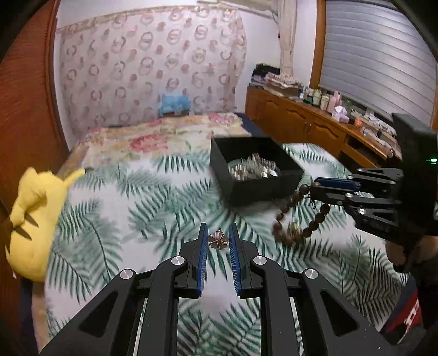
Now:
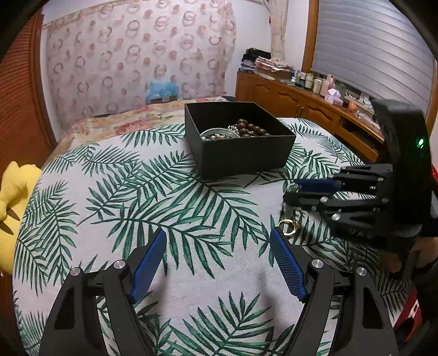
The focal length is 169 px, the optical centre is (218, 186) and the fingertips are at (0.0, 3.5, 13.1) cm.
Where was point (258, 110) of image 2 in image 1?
[275, 146]
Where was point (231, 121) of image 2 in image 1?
[250, 152]
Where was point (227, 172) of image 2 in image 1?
[249, 200]
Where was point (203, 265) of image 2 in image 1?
[234, 274]
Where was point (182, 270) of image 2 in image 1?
[218, 278]
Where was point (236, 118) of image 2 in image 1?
[253, 151]
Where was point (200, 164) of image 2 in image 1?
[228, 194]
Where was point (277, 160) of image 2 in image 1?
[288, 190]
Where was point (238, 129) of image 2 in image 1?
[256, 161]
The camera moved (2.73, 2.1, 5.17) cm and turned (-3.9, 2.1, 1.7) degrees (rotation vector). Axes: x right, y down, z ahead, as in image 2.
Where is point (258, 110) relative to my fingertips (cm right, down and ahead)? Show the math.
Same point in image 1: (275, 146)
Lens distortion: too large to triangulate
Estimated depth ≈ 26.7 cm
Right of the camera ≈ 7.0 cm
Down from the camera ≈ -13.3 cm
Offset = (right, down, depth) − fingertips = (7.0, -13.3, 26.7) − (0.0, 3.5, 13.1) = (7.0, -16.8, 13.6) cm
Is that point where the fingertips would close? no
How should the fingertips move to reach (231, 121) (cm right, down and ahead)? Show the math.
Same point in image 1: (250, 152)
Lens distortion: too large to triangulate
Estimated depth ≈ 28.6 cm
Right of the camera ≈ 2.2 cm
Down from the camera ≈ -11.6 cm
Offset = (right, down, depth) − fingertips = (2.2, -11.6, 28.6) − (0.0, 3.5, 13.1) = (2.2, -15.1, 15.5) cm
Is that point where the fingertips would close? no
